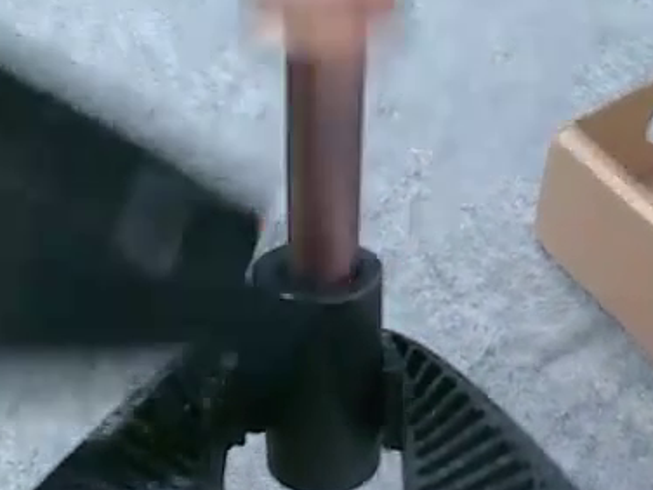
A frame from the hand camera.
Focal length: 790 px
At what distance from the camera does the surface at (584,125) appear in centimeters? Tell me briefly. Its depth is about 33.7 cm.
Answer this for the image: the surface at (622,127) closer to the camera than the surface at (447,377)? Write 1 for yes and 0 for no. 0
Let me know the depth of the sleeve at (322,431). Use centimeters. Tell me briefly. 12.6 cm from the camera.
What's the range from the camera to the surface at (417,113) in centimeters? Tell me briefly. About 43.1 cm from the camera.
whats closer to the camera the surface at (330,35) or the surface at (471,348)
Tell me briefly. It's the surface at (330,35).
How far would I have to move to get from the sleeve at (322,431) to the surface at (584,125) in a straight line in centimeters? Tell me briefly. 25.3 cm or so.
